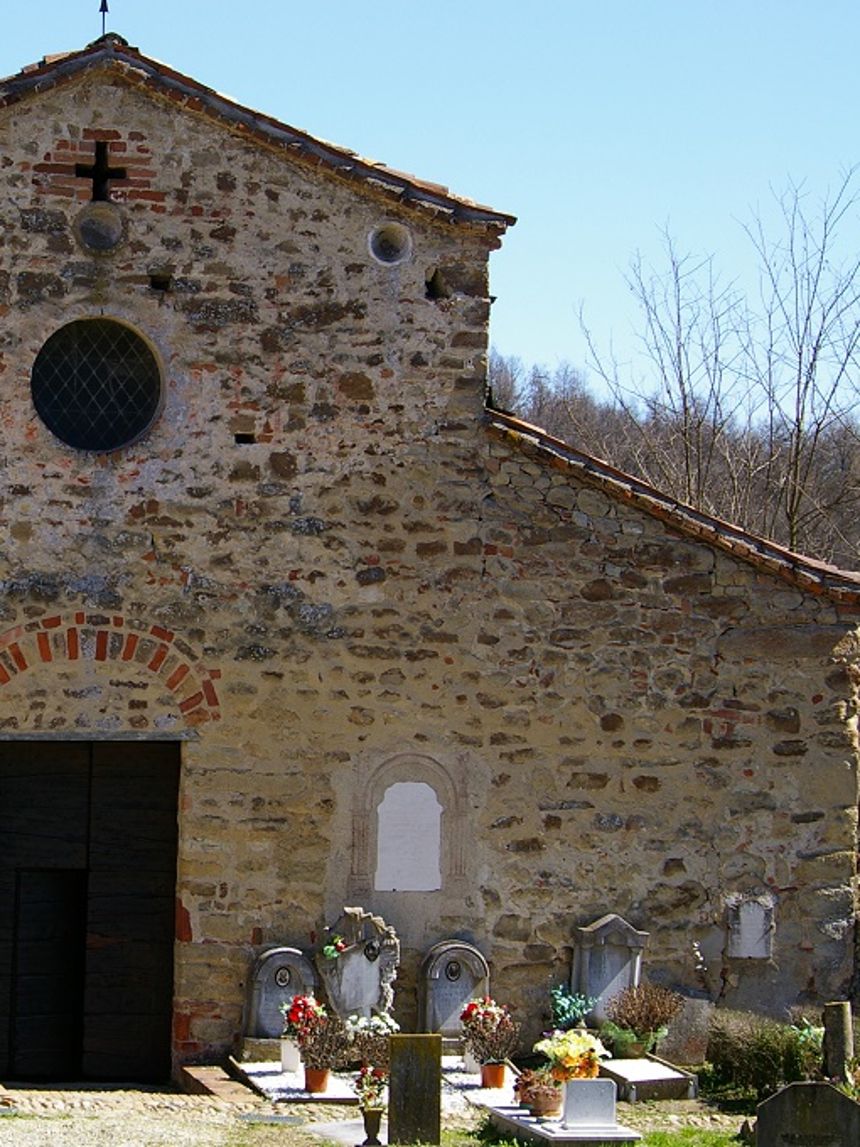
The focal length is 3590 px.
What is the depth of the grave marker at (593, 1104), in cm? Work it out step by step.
Opposite edges: (563, 1104), (616, 1104)
Physical size across the line of sight ~ 37.5 cm
Size in pixels = 616 - 563 = 53 px
Depth = focal length * physical size / size in pixels = 3590 * 37.5 / 53 = 2540.1 cm
